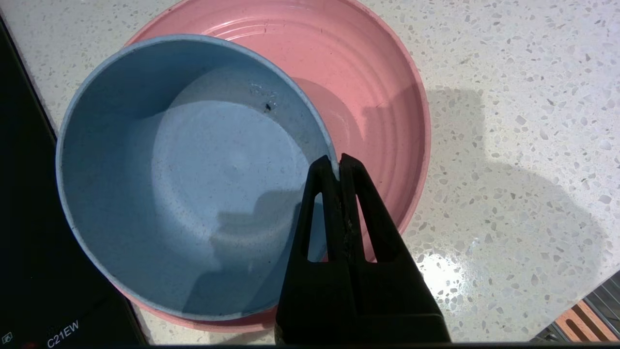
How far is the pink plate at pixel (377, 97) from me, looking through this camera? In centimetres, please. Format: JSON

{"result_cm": 17.7}

